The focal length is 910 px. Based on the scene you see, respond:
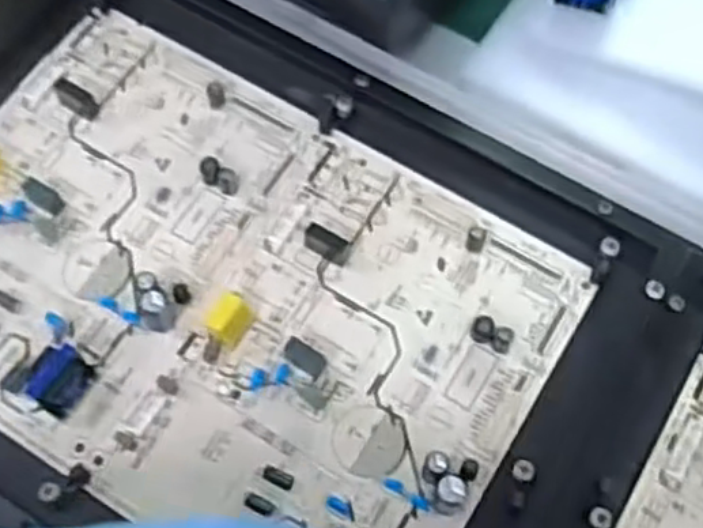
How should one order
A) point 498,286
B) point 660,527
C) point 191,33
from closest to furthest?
point 660,527 → point 498,286 → point 191,33

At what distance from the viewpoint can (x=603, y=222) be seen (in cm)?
42.0

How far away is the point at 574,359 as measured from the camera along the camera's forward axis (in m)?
0.400

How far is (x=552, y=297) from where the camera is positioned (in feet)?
1.352

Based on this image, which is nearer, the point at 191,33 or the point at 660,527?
the point at 660,527

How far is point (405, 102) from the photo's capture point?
44.5 centimetres

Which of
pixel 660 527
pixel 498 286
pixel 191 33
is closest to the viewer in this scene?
pixel 660 527

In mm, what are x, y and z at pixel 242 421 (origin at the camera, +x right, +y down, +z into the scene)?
(-46, 67, 388)

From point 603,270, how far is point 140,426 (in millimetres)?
211

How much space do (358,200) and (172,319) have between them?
0.103 m

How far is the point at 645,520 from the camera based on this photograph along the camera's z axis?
372 mm

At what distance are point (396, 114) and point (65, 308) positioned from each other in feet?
0.589

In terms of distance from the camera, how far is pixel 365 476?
0.378 meters

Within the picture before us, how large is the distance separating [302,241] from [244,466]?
105mm

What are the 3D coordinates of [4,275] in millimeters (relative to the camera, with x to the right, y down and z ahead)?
(-157, 5, 410)

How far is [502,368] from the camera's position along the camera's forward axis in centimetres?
39.8

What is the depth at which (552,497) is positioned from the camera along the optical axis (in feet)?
1.203

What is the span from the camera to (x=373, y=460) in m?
0.380

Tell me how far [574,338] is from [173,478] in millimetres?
183

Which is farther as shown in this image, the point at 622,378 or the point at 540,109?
the point at 540,109

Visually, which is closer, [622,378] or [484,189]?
[622,378]

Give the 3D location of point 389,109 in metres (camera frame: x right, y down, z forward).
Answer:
(0.019, -0.075, 0.444)

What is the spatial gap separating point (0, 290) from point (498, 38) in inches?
10.21
